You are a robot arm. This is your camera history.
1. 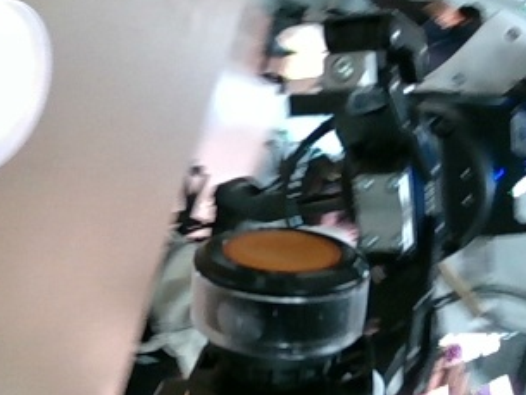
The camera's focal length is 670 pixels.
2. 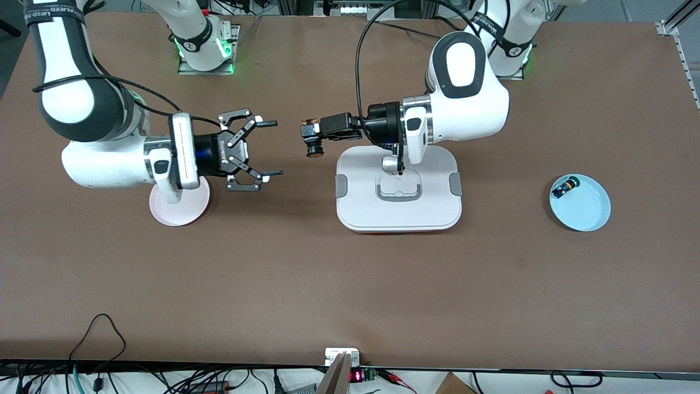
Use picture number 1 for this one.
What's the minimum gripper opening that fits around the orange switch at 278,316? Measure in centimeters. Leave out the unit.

3.3

